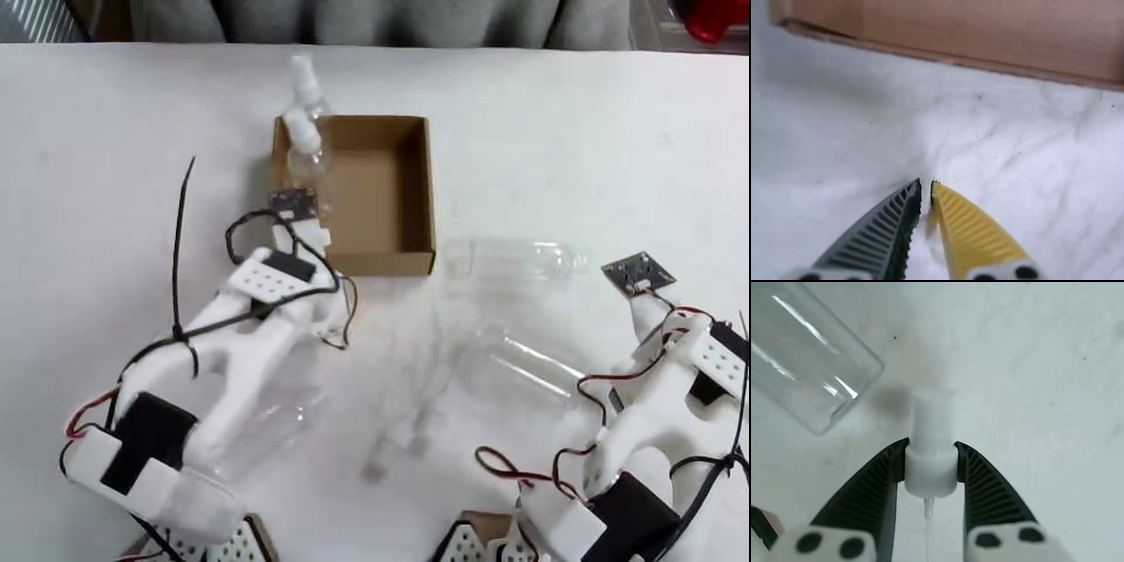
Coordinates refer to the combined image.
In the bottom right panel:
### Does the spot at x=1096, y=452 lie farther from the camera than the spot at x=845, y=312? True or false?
true

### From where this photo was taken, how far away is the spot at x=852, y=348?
12.5 cm

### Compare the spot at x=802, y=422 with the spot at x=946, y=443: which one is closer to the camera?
the spot at x=946, y=443

